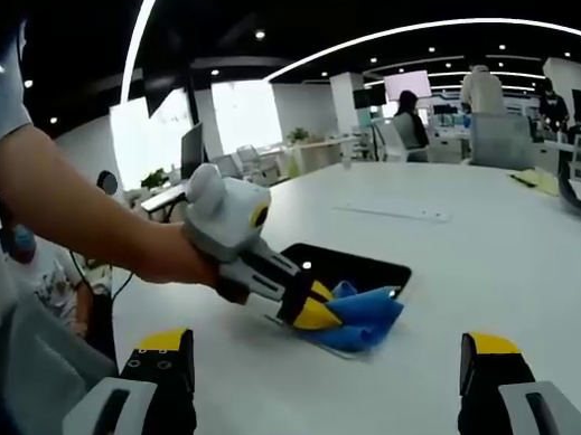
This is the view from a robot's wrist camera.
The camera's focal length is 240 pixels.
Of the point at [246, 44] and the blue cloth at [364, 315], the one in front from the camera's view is the blue cloth at [364, 315].
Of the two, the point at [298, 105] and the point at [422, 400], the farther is the point at [298, 105].
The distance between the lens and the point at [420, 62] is 4.26 m.
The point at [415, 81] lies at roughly 2.29 m from the camera.
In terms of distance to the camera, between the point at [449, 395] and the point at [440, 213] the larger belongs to the point at [440, 213].
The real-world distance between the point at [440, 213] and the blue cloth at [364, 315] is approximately 0.35 m.
